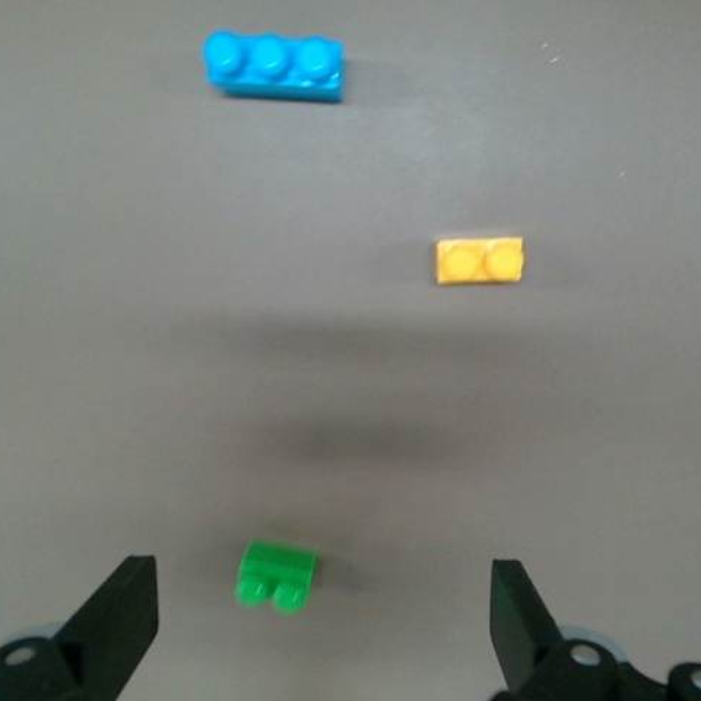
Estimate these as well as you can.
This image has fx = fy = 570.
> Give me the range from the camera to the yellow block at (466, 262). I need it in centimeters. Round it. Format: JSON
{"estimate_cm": 41}
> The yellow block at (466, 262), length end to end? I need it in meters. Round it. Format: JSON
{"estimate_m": 0.06}
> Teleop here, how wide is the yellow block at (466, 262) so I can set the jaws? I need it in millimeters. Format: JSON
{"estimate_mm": 32}
